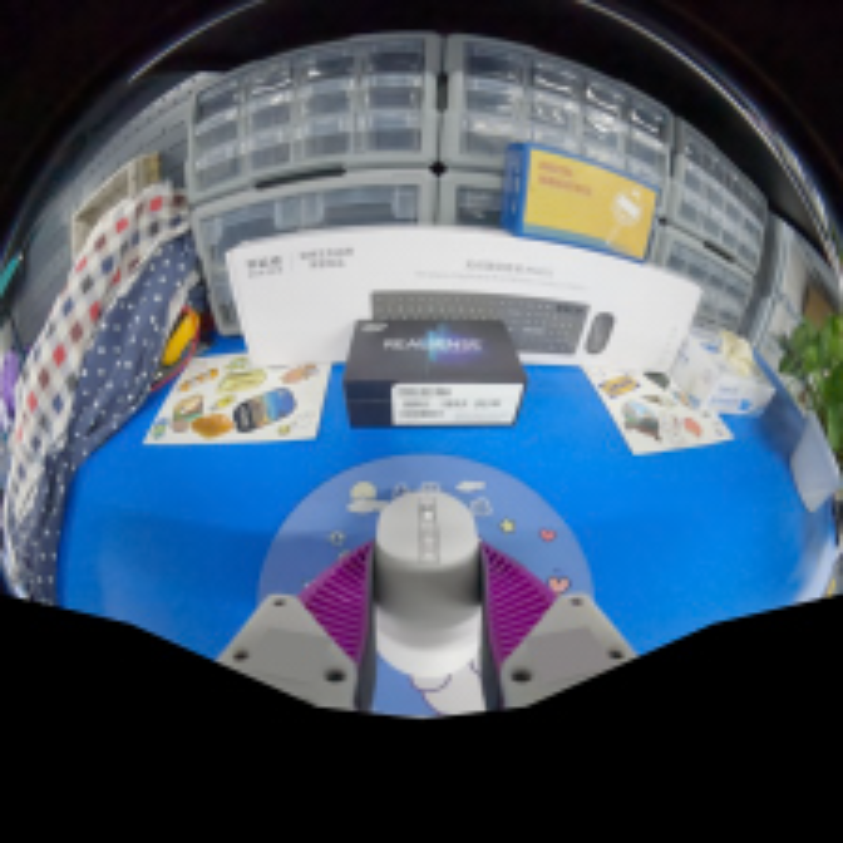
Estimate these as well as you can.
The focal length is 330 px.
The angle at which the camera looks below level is 46 deg.
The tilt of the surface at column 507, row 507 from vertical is 89 deg.
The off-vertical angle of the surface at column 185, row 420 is 90 deg.
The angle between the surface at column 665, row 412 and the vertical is 90 deg.
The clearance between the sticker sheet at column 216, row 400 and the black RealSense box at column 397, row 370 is 0.033 m.
